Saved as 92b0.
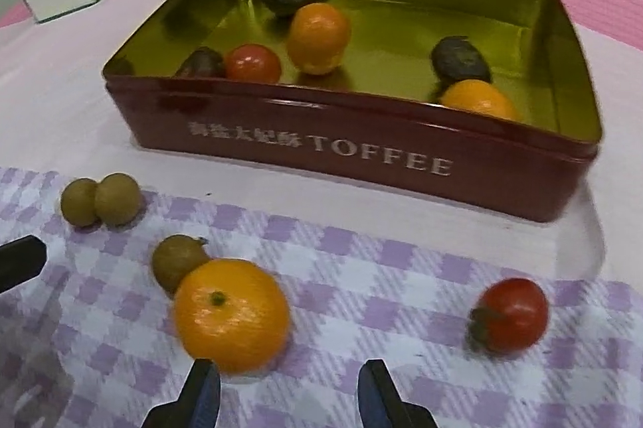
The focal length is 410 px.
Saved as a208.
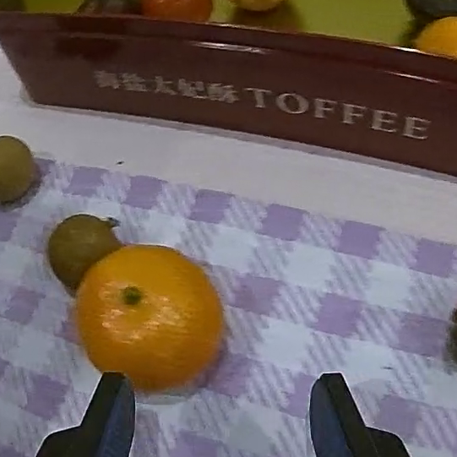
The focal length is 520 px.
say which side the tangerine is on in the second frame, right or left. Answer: Right.
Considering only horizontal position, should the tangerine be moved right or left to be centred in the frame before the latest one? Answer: Left.
